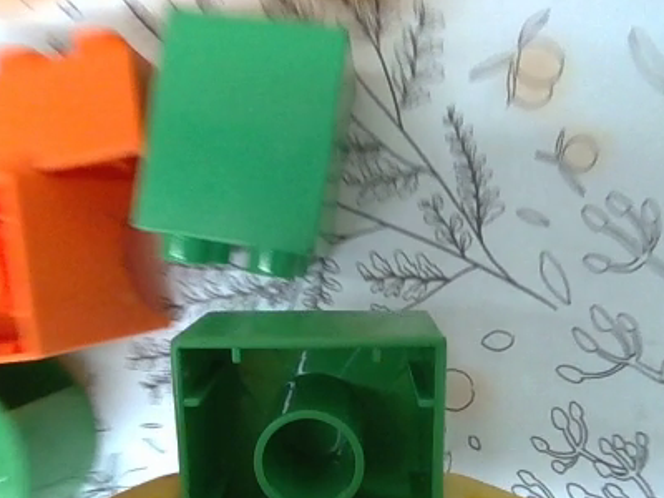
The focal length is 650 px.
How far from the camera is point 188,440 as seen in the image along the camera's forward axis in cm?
7.8

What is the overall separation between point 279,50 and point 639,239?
0.268 ft

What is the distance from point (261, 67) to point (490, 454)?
8.9cm

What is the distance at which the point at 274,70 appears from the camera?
10.8 centimetres

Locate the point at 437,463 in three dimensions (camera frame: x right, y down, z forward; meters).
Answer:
(0.012, 0.025, 0.077)

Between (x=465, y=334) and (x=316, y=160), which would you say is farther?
(x=465, y=334)

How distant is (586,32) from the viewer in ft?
0.444

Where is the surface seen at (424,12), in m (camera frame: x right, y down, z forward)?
(0.019, -0.050, 0.138)

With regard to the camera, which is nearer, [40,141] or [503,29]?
[40,141]

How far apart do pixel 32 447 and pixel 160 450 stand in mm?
31

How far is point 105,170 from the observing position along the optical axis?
120 millimetres

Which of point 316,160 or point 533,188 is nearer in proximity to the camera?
point 316,160

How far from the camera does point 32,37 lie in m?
0.144

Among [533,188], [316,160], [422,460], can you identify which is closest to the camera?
[422,460]

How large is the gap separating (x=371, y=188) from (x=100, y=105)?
2.23 inches

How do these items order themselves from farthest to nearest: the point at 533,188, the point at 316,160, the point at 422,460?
the point at 533,188 > the point at 316,160 > the point at 422,460

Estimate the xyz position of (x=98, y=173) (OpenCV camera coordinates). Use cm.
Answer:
(-4.4, -1.4, 12.1)

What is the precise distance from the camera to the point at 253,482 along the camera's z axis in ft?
0.291

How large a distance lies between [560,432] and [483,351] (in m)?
0.023

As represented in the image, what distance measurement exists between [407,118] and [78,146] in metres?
0.066

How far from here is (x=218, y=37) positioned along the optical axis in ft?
0.357

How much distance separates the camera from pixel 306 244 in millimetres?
107

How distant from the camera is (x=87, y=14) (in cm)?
14.3
